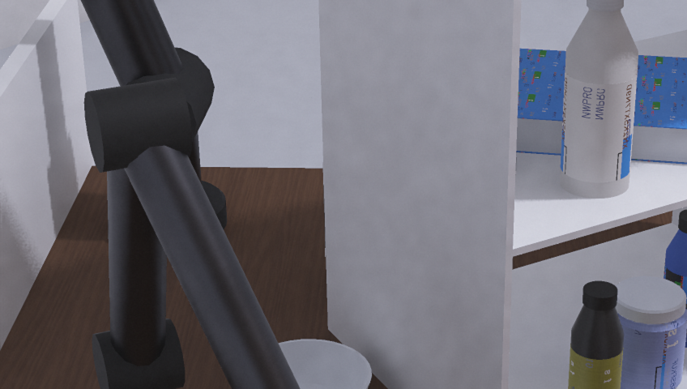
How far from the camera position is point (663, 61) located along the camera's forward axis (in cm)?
146.4

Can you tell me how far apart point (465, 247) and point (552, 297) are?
36.5cm

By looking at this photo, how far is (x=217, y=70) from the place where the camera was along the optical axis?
154.67 inches

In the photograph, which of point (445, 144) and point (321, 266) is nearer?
point (445, 144)

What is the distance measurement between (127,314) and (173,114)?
0.691 ft

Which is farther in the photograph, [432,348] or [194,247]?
[432,348]

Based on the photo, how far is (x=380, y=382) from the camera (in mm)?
1473

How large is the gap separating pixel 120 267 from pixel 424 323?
30.1 centimetres

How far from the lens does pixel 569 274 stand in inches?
64.61

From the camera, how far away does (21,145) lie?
160.7cm

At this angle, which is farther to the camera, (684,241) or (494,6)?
(684,241)

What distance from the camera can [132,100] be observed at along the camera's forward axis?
1.10 meters

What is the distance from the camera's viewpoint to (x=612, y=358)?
1.34 metres

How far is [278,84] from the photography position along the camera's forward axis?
3.84 metres

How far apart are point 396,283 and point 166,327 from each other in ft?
0.73

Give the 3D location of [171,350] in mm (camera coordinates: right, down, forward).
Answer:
(-146, 132, 1289)

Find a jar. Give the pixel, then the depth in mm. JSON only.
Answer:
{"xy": [651, 332], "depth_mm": 1393}

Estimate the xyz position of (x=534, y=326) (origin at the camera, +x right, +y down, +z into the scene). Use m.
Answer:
(0.194, 0.134, 1.548)
